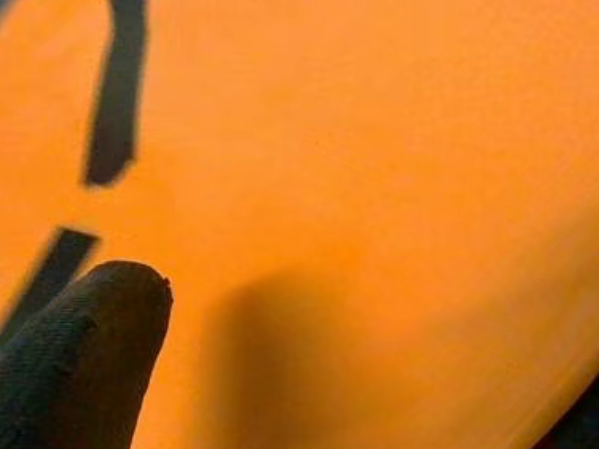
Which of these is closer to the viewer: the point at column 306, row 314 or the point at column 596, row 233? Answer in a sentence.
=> The point at column 596, row 233 is closer.
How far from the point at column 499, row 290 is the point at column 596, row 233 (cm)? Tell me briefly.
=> Looks like 1.5 cm.
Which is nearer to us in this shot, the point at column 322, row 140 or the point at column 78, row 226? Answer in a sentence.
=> The point at column 322, row 140 is closer to the camera.
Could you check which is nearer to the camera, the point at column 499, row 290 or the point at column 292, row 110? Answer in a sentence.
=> The closer one is the point at column 499, row 290.
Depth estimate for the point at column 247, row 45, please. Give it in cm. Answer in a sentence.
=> It's roughly 16.0 cm from the lens.
